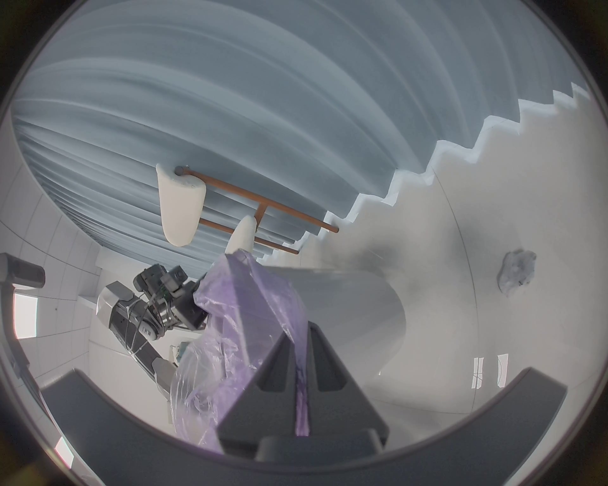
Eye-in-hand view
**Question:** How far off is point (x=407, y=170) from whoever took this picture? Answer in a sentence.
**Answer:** The estimated depth of point (x=407, y=170) from the camera is 523 millimetres.

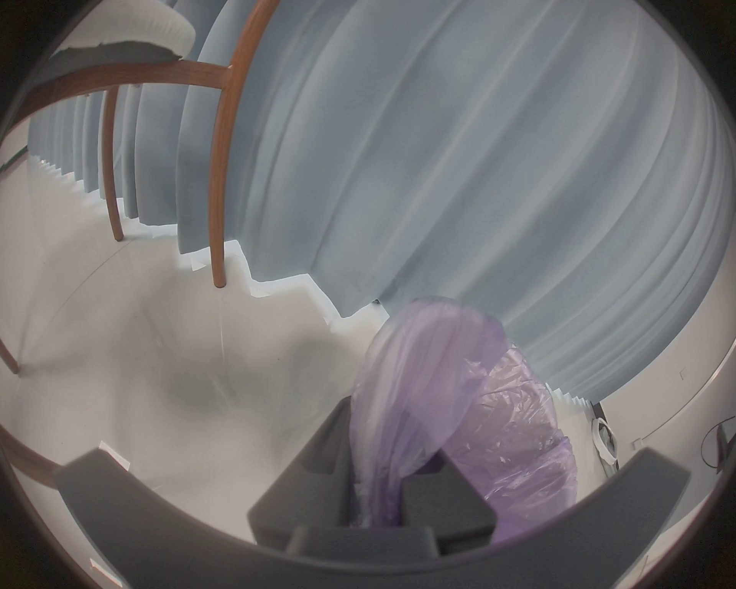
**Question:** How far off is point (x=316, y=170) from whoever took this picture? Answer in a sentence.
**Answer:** The estimated depth of point (x=316, y=170) from the camera is 289 millimetres.

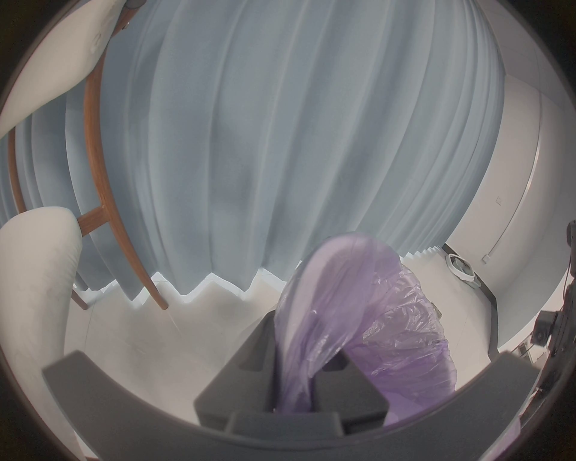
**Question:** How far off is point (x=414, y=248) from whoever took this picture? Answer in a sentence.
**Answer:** The estimated depth of point (x=414, y=248) from the camera is 1041 millimetres.

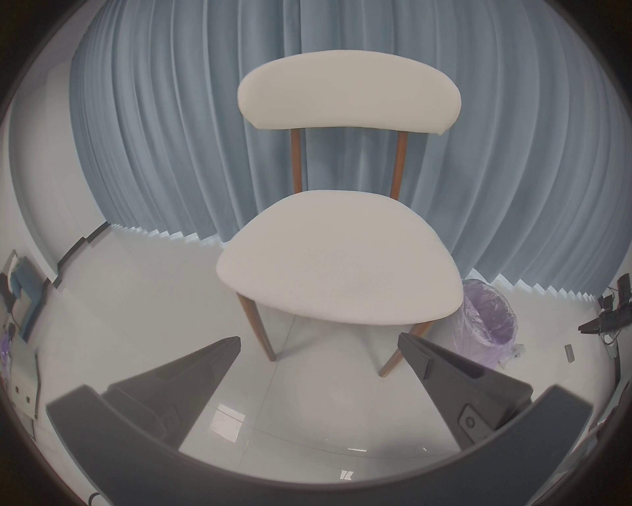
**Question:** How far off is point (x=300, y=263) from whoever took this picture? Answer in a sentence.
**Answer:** The estimated depth of point (x=300, y=263) from the camera is 250 millimetres.

